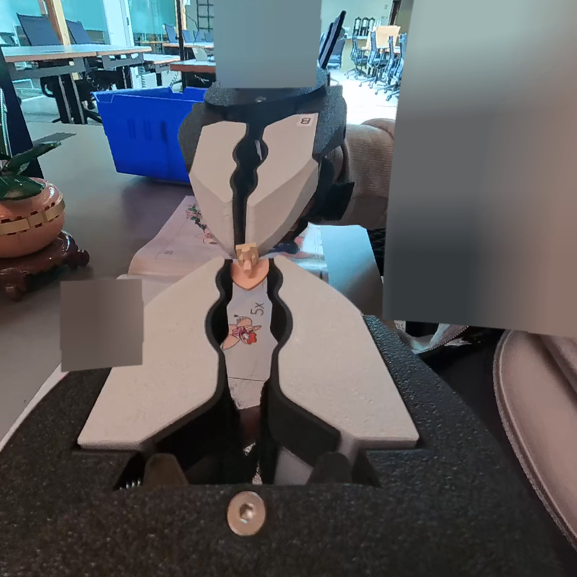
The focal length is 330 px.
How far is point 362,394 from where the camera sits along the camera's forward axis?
0.07m

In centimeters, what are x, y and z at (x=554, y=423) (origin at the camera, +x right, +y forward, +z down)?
(15.3, 21.8, 7.9)

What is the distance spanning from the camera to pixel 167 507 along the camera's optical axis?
49 mm

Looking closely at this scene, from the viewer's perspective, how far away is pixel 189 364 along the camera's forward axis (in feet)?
0.26

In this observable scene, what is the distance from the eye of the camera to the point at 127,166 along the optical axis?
442 millimetres

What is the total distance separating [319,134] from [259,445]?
159mm

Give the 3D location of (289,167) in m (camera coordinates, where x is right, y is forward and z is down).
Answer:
(-0.001, 0.147, -0.053)

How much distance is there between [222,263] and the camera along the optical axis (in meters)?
0.12

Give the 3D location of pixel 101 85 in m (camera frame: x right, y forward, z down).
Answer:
(-1.894, 3.077, -2.037)

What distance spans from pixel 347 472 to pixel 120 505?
0.123 feet

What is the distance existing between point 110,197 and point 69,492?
439 millimetres

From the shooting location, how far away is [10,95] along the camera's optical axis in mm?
288

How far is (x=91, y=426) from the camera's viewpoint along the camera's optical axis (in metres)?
0.06

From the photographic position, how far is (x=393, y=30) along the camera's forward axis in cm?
495.8

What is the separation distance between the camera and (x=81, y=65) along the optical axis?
2.53m
